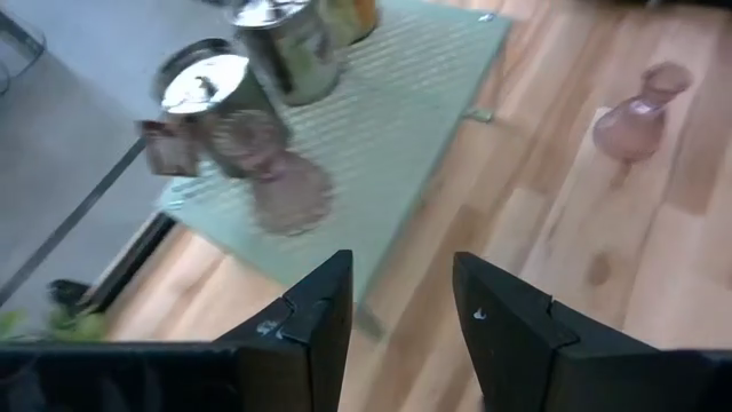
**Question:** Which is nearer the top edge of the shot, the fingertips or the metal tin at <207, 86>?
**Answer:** the metal tin at <207, 86>

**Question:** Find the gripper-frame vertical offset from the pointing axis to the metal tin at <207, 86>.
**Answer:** 4.9 centimeters up

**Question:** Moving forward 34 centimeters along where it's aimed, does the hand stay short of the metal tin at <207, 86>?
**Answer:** no

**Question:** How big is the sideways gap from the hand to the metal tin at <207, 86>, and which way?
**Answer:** 12.5 centimeters left

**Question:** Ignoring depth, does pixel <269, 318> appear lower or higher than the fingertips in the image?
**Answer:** lower

